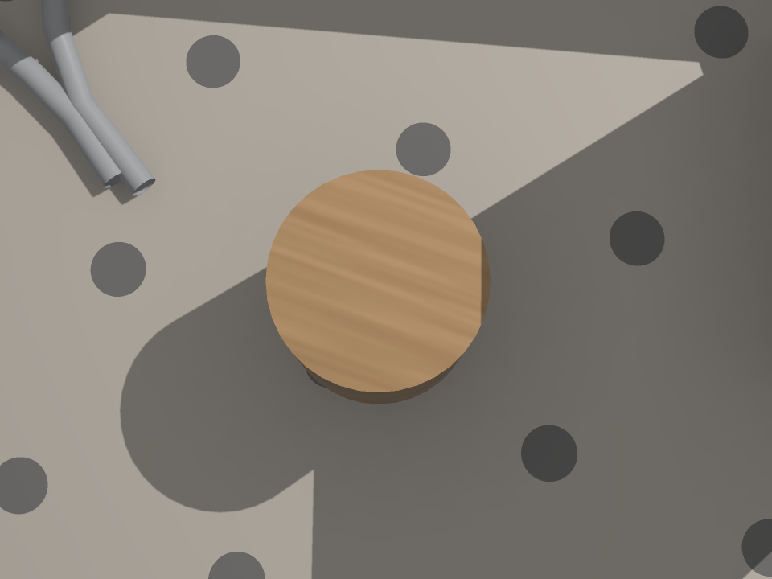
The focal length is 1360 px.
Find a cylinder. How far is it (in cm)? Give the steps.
Location: (378, 285)
Opposite edges: (298, 203), (457, 361)
Apparent size = sqrt((457 - 298)**2 + (361 - 203)**2) = 224 px
Actual size ~ 4.6 cm
Depth = focal length * actual size / apparent size = 1360 * 4.6 / 224 = 27.9 cm
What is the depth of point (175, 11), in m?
0.339
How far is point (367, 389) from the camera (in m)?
0.274
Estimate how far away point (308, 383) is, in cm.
32.7
